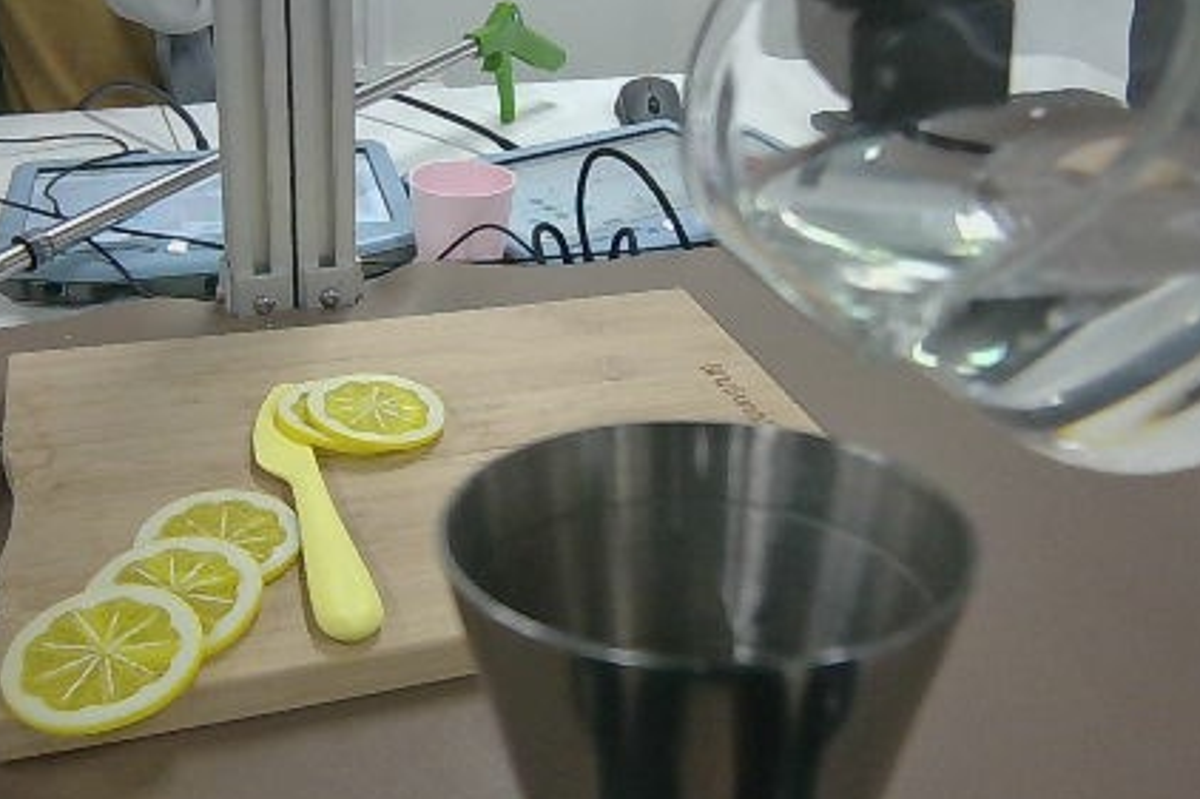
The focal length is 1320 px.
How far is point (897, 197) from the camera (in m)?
0.146
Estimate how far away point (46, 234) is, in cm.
86.4
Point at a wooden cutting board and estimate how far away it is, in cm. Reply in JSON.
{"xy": [129, 425], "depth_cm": 53.8}
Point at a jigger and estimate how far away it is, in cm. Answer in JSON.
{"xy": [709, 609], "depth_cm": 14.1}
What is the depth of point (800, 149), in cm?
15.1
